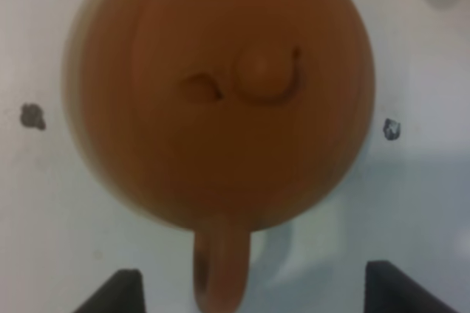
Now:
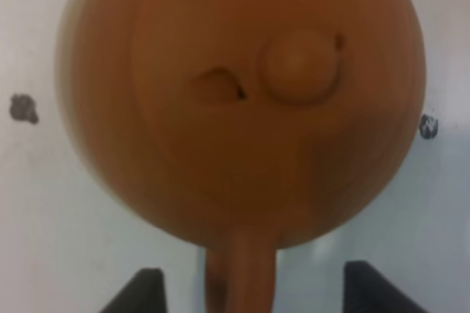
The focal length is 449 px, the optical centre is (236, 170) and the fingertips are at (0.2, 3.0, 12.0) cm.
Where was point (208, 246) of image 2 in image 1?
[195, 229]
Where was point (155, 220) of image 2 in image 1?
[150, 206]
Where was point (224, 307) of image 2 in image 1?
[206, 280]
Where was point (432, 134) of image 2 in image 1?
[395, 136]
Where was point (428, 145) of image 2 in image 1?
[392, 146]
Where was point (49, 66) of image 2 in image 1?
[55, 78]
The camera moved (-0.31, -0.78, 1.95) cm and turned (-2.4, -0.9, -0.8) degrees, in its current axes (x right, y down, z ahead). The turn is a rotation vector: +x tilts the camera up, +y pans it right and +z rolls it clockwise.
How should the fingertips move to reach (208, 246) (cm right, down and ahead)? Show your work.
Match in image 1: (195, 229)
Lens distortion: small
Without the rotation = (195, 229) rotated by (2.4, 0.9, 0.8) degrees = (202, 209)
Parallax in y = 209 - 246 = -37 px
Pixels from centre = 209 - 170 = 39 px
Depth = (focal length · move down - pixels from centre · move ahead) / parallax = (449 · (-0.78) - 39 · 1.95) / (-37) = (-350.22 - 76.05) / (-37) = -426.27 / (-37) = 11.5 cm
Right of the camera = (x - centre x) · depth / focal length = (208 - 236) · 11.5 / 449 = -0.7 cm
Down from the camera = (y - centre y) · depth / focal length = (246 - 170) · 11.5 / 449 = 1.9 cm
Offset = (right, down, depth) - fingertips = (-0.7, 1.9, 11.5) - (0.2, 3.0, 12.0) = (-0.9, -1.1, -0.5) cm
Would closing now pinch that exact spot? maybe
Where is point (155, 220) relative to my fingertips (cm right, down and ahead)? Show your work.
Match in image 1: (150, 206)
Lens distortion: small
Without the rotation = (150, 206) rotated by (2.4, 0.9, 0.8) degrees = (157, 186)
Parallax in y = 186 - 220 = -34 px
Pixels from centre = 186 - 170 = 16 px
Depth = (focal length · move down - pixels from centre · move ahead) / parallax = (449 · (-0.78) - 16 · 1.95) / (-34) = (-350.22 - 31.2) / (-34) = -381.42 / (-34) = 11.2 cm
Right of the camera = (x - centre x) · depth / focal length = (155 - 236) · 11.2 / 449 = -2.0 cm
Down from the camera = (y - centre y) · depth / focal length = (220 - 170) · 11.2 / 449 = 1.2 cm
Offset = (right, down, depth) - fingertips = (-2.0, 1.2, 11.2) - (0.2, 3.0, 12.0) = (-2.2, -1.8, -0.8) cm
Would closing now pinch that exact spot? no
